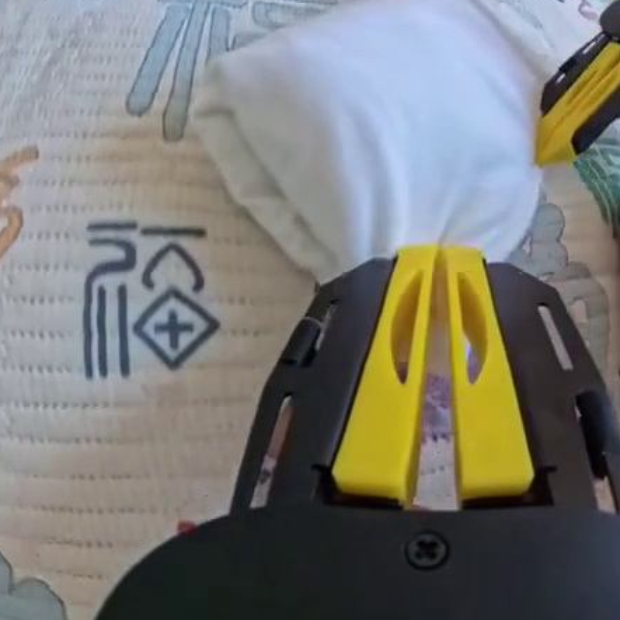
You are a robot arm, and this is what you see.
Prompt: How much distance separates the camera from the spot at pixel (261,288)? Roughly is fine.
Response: Its depth is about 15 centimetres.

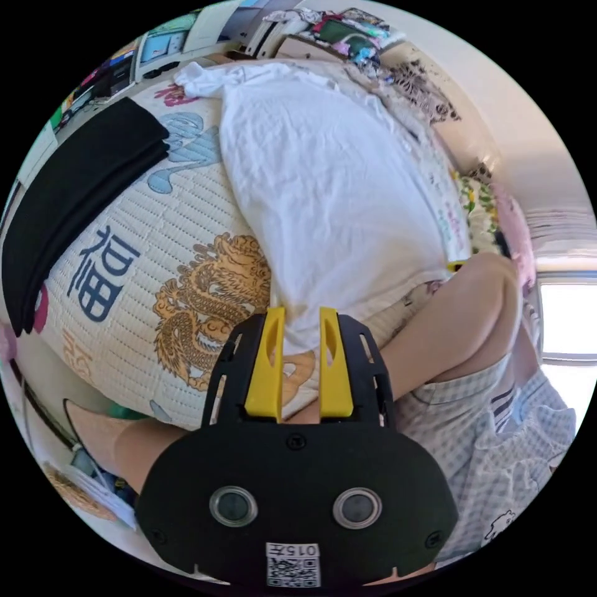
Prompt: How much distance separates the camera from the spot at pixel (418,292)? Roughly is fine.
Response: Its depth is about 28 centimetres.

